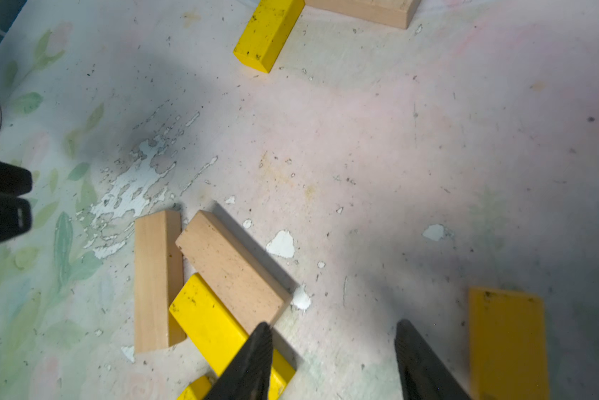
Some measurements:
The Euclidean distance from the gripper fingertips to the yellow plank @ column 280, row 6 is 8.5 inches.
The planar move that aligns the end effector with the yellow block @ column 507, row 351 is 3.4 inches right and 1.1 inches down.
Compared with the fingertips, the tan plank @ column 159, row 280 sits off to the side by 4.8 inches left.
The gripper's remaining advance to be level with the yellow block @ column 507, row 351 is 0.4 inches.
The gripper's remaining advance to be level with the tan plank @ column 159, row 280 is 2.6 inches.
